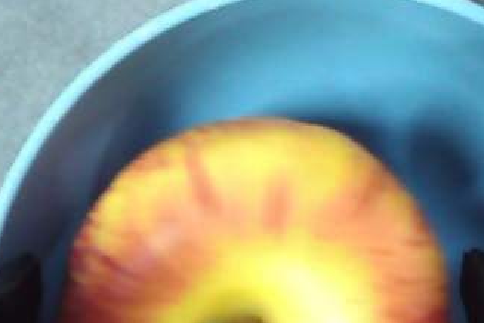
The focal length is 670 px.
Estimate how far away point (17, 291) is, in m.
0.11
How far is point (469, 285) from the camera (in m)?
0.12
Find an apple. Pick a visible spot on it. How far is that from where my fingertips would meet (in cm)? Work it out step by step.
Where the fingertips would meet: at (256, 274), depth ≈ 12.3 cm
Apple: at (255, 322), depth ≈ 10.2 cm
Ahead = object depth - fingertip depth = 10.2 - 12.3 = -2.1 cm
Right of the fingertips ≈ 0.0 cm
Down from the fingertips ≈ 0.2 cm
Straight-line distance = sqrt(ahead^2 + right^2 + down^2) = sqrt((-2.1)^2 + 0.0^2 + 0.2^2) = 2.1 cm
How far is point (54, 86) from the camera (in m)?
0.18
